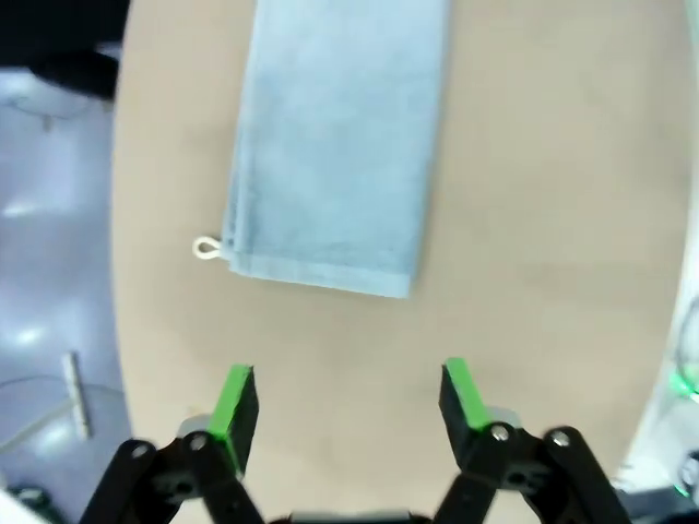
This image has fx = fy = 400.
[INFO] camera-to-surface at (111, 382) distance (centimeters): 155.6
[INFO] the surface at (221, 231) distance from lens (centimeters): 36.0
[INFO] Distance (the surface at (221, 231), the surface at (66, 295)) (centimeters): 166.4
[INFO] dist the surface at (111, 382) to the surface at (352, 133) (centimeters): 176.6
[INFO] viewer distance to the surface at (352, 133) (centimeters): 32.0
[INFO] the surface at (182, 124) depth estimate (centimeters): 34.5
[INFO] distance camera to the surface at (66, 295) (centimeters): 151.6
